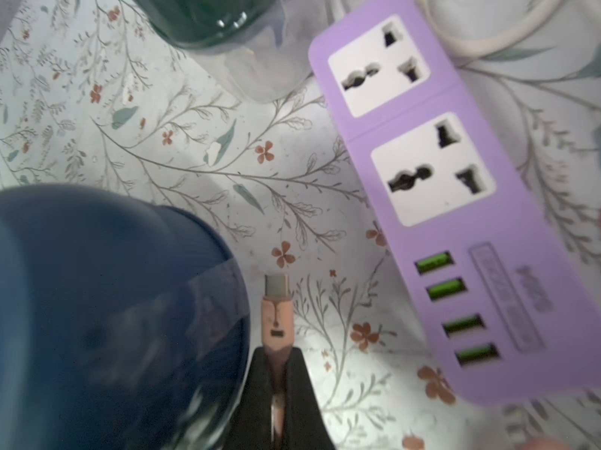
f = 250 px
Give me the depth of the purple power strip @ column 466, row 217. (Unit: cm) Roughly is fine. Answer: The purple power strip @ column 466, row 217 sits about 10 cm away.
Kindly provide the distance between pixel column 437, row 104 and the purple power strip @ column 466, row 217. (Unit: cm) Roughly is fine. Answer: My estimate is 4 cm.
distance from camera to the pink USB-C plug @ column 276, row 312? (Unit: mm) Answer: 93 mm.
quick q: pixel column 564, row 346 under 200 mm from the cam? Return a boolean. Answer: True
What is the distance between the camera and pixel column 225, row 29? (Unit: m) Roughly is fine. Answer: Roughly 0.10 m.
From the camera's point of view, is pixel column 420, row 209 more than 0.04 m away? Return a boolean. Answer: True
